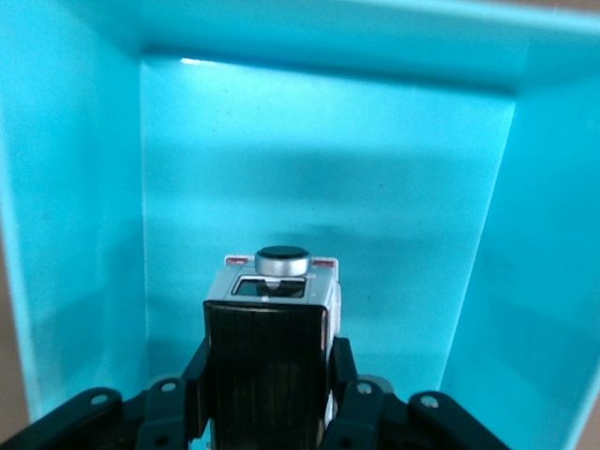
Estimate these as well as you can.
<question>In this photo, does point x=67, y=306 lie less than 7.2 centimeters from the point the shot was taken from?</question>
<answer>No.</answer>
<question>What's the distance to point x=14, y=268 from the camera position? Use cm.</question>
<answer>12.9 centimeters.</answer>
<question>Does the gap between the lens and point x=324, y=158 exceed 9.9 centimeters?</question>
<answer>Yes.</answer>
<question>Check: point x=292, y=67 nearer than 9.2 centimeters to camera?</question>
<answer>No.</answer>
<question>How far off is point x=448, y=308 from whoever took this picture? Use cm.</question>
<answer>25.6 centimeters.</answer>
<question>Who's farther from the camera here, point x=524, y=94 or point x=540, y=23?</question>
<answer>Point x=524, y=94.</answer>
